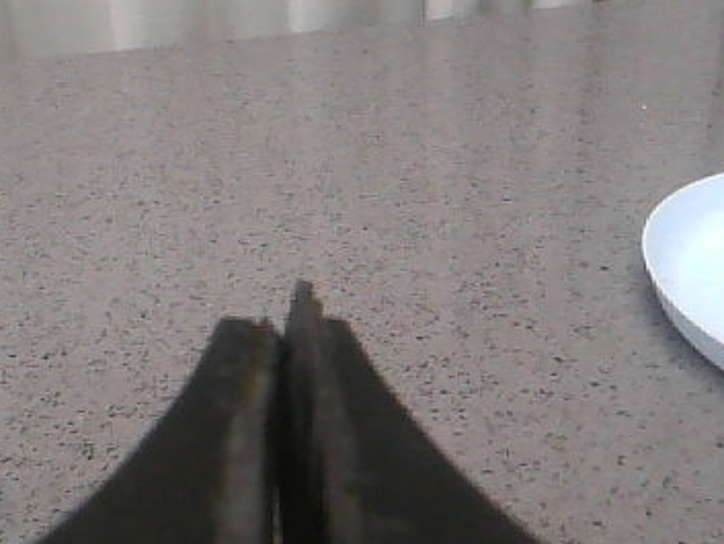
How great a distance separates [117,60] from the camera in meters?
0.703

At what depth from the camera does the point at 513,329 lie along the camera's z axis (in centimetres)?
41.5

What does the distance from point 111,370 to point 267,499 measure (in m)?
0.322

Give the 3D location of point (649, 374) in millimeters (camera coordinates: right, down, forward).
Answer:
(106, 37, 391)

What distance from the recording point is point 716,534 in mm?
325

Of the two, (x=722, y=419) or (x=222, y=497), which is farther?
(x=722, y=419)

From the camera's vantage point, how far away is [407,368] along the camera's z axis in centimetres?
39.4

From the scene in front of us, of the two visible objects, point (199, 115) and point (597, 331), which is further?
point (199, 115)

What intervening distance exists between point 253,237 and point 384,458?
0.398 metres

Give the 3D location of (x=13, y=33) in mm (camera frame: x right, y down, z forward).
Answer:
(-259, -176, 720)

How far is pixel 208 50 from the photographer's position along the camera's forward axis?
2.346 ft

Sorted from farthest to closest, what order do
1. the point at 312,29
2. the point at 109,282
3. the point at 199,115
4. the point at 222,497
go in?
the point at 312,29, the point at 199,115, the point at 109,282, the point at 222,497

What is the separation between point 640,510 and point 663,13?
517 millimetres

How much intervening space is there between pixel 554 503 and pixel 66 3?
0.533 meters

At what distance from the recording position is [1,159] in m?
0.565

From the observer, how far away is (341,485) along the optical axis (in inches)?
3.34

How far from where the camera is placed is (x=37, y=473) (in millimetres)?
347

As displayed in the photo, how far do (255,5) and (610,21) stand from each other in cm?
26.3

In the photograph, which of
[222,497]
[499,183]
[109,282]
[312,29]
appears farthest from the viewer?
[312,29]

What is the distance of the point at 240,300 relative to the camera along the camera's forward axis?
0.436 m

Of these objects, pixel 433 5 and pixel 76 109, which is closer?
pixel 76 109

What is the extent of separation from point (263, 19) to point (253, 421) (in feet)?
2.239

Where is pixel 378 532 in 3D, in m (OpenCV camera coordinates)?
(0.001, 0.019, 0.077)
